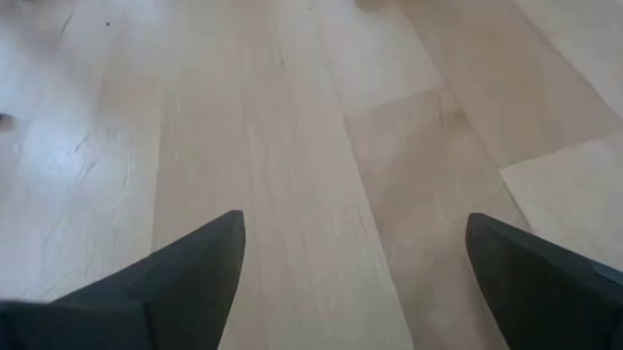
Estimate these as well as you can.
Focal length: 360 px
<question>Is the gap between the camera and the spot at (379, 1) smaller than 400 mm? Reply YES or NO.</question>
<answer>YES</answer>
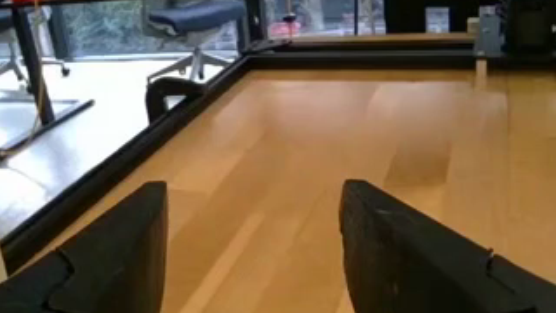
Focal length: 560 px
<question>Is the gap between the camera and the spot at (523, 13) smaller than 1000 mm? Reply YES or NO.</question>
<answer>YES</answer>
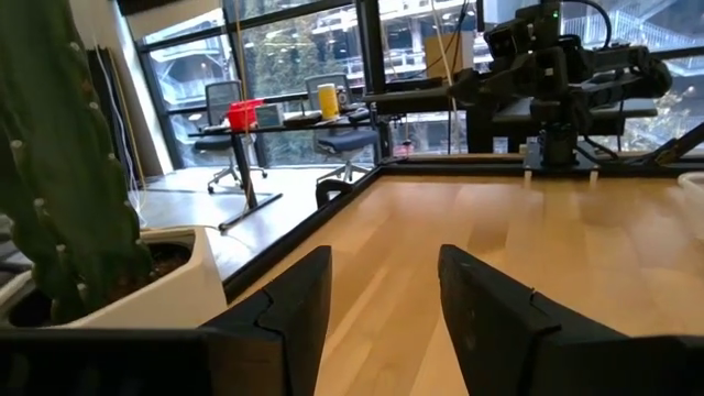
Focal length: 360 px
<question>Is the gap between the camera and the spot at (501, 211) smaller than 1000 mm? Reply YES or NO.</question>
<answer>YES</answer>
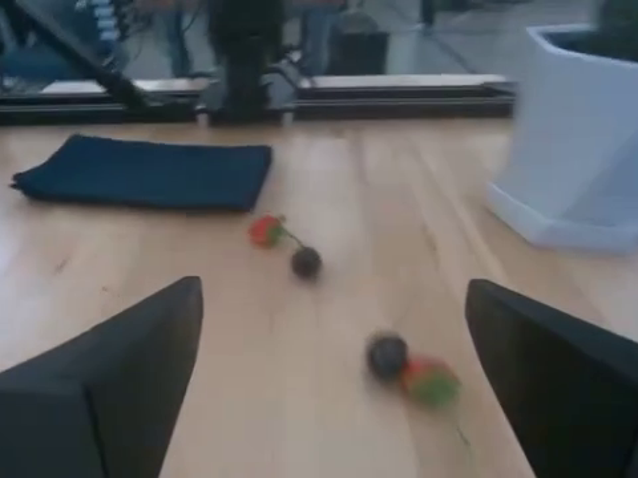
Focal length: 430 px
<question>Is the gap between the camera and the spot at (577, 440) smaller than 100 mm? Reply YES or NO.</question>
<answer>YES</answer>
